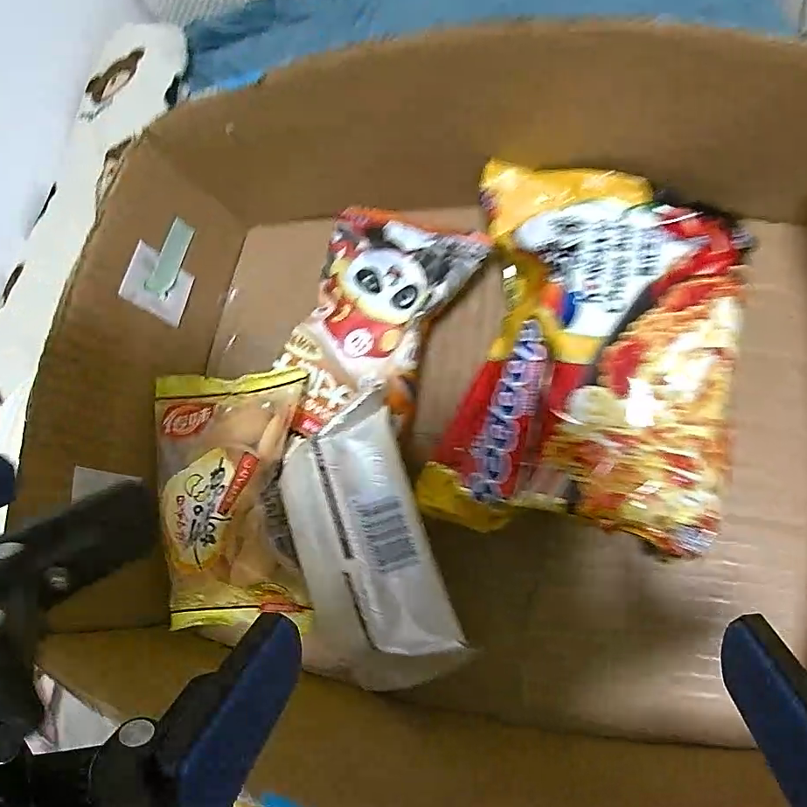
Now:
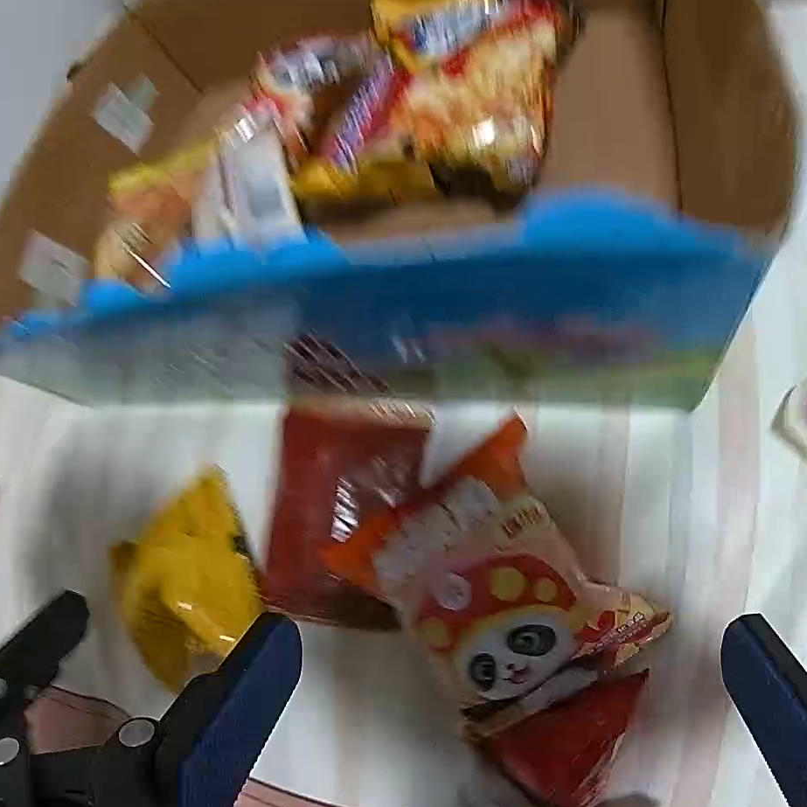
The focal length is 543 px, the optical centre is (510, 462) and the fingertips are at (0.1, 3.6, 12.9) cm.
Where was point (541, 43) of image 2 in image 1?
[724, 342]
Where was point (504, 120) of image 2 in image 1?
[682, 481]
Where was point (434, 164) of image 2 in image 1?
[594, 516]
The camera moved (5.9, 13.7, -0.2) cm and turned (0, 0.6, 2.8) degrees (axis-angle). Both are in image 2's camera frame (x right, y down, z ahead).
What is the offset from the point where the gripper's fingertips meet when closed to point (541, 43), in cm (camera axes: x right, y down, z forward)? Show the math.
Same point in image 1: (724, 342)
Lens distortion: too large to triangulate
Estimated depth ≈ 18.4 cm
Right of the camera ≈ 1.4 cm
Down from the camera ≈ -18.3 cm
From the fingertips = (right, down, depth) - fingertips = (1.4, -18.3, 18.4) - (0.1, 3.6, 12.9) = (1.3, -21.9, 5.5) cm
Between the fingers? no
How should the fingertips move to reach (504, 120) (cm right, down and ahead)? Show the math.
Same point in image 1: (682, 481)
Lens distortion: too large to triangulate
Estimated depth ≈ 18.1 cm
Right of the camera ≈ -0.3 cm
Down from the camera ≈ -13.3 cm
From the fingertips = (right, down, depth) - fingertips = (-0.3, -13.3, 18.1) - (0.1, 3.6, 12.9) = (-0.4, -16.9, 5.2) cm
Between the fingers? no
